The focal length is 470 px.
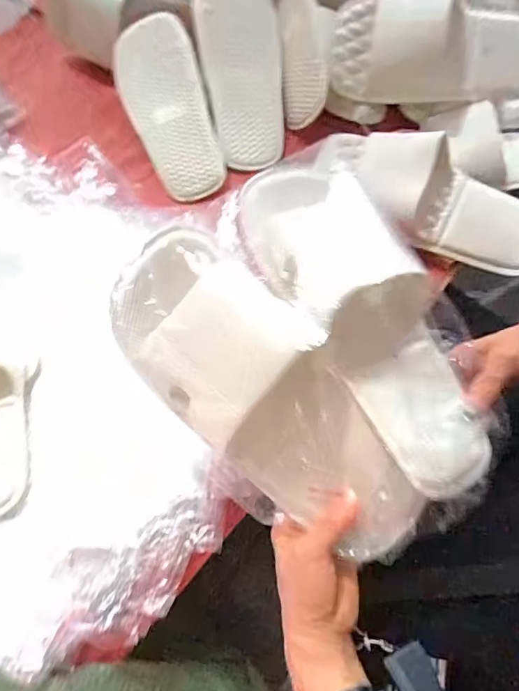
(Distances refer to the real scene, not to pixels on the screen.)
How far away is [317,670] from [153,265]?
0.944 ft

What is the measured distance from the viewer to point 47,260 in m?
0.504

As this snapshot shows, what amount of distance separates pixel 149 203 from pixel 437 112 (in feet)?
1.204

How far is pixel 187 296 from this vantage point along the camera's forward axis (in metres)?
0.325

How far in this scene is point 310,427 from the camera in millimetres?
330

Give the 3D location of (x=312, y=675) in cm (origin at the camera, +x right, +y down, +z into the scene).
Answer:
(3.4, 21.1, 28.9)

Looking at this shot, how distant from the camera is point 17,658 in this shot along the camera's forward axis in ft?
1.142

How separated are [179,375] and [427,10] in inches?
20.72

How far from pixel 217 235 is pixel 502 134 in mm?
439

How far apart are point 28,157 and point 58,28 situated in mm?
188

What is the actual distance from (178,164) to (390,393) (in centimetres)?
38.4

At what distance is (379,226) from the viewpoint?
36.5 cm

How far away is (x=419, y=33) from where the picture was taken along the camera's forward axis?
57.4 cm

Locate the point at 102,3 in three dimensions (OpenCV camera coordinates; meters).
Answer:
(-0.184, -0.402, 0.572)

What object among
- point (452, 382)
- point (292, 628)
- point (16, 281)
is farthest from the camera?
point (16, 281)

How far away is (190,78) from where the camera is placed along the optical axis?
1.841ft

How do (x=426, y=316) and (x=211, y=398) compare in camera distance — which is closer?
(x=211, y=398)

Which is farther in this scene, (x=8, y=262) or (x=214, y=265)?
(x=8, y=262)

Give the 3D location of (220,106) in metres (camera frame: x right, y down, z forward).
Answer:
(-0.045, -0.283, 0.568)

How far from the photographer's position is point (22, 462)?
0.413 m

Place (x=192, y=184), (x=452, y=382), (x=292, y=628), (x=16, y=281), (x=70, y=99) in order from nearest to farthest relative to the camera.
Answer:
1. (x=292, y=628)
2. (x=452, y=382)
3. (x=16, y=281)
4. (x=192, y=184)
5. (x=70, y=99)

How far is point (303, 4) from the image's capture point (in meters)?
0.559

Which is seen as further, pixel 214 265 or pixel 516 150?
pixel 516 150
